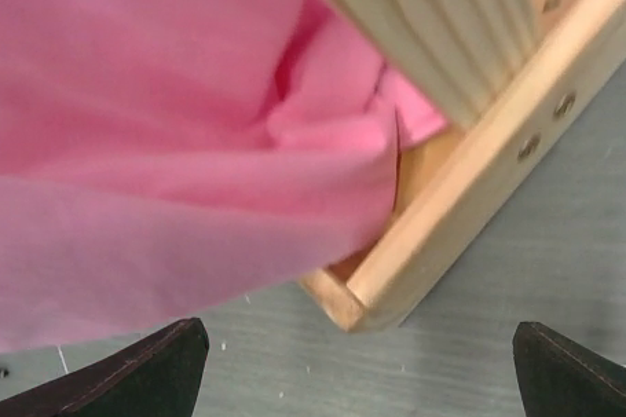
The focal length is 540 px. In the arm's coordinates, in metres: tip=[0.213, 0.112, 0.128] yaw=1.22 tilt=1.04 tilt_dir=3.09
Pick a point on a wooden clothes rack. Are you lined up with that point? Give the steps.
Wooden clothes rack: at (483, 194)
Spot straight below the gripper: (475, 327)
Error right in the picture ≈ 0.014 m
Error up in the picture ≈ 0.055 m
Picture right, in the arm's axes = (cos(yaw), sin(yaw)) = (cos(1.22), sin(1.22)) = (0.344, 0.939)
Picture up, in the arm's axes = (-sin(yaw), cos(yaw)) = (-0.939, 0.344)
Move = error right × picture right + error up × picture up = 0.014 × (0.344, 0.939) + 0.055 × (-0.939, 0.344) = (-0.047, 0.032) m
New position = tip + move = (0.213, 0.112) + (-0.047, 0.032) = (0.166, 0.144) m
Length of the move = √((-0.047)² + 0.032²) = 0.057 m
Lined up (within 0.02 m)? 0.057 ≥ 0.02, so no
